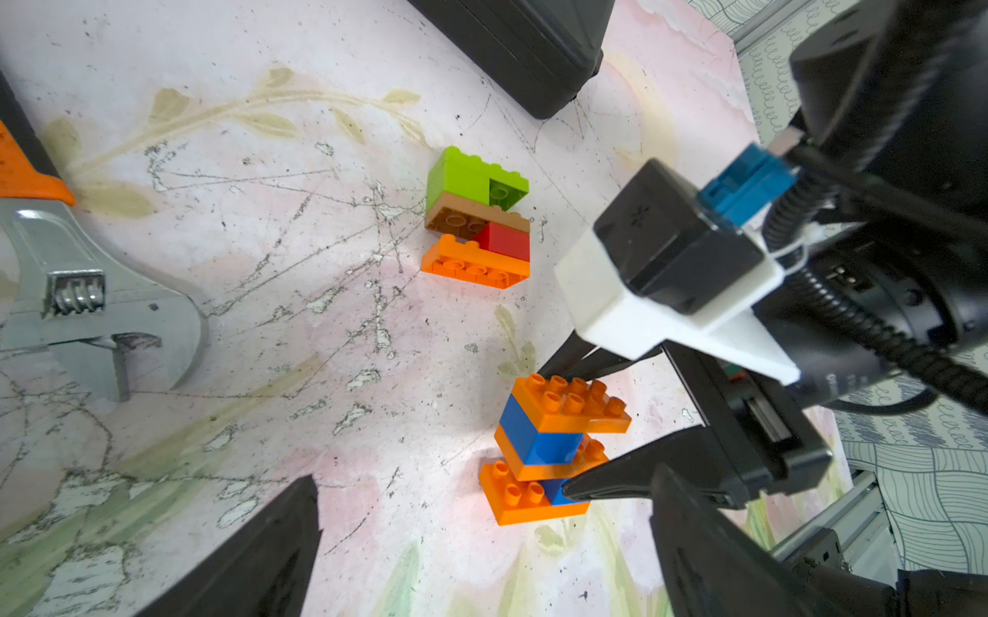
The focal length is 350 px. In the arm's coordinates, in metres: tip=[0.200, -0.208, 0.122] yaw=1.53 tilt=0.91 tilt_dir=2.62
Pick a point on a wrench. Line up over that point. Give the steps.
Wrench: pixel (81, 298)
Where the gripper would land: (381, 459)
Offset right in the picture ≈ -0.124 m
Offset up in the picture ≈ 0.060 m
Picture right, in the arm's axes = (cos(yaw), sin(yaw)) = (cos(1.53), sin(1.53)) = (0.041, 0.999)
Picture up, in the arm's axes = (-sin(yaw), cos(yaw)) = (-0.999, 0.041)
Move = offset right · picture right + offset up · picture up = -0.124 · (0.041, 0.999) + 0.060 · (-0.999, 0.041) = (-0.065, -0.121) m
Goal = tip + move = (0.200, -0.208) + (-0.065, -0.121) = (0.135, -0.329) m
Length of the move = √((-0.065)² + (-0.121)²) = 0.137 m
Lined up already (within 0.02 m)? 0.137 ≥ 0.02, so no
